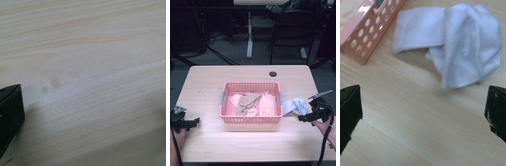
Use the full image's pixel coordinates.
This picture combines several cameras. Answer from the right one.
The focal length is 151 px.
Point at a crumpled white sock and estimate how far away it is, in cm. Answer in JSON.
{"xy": [460, 41], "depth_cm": 16.5}
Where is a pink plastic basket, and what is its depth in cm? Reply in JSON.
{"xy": [367, 32], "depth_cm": 18.4}
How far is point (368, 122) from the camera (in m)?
0.20
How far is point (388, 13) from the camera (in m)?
0.20
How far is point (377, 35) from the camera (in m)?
0.21
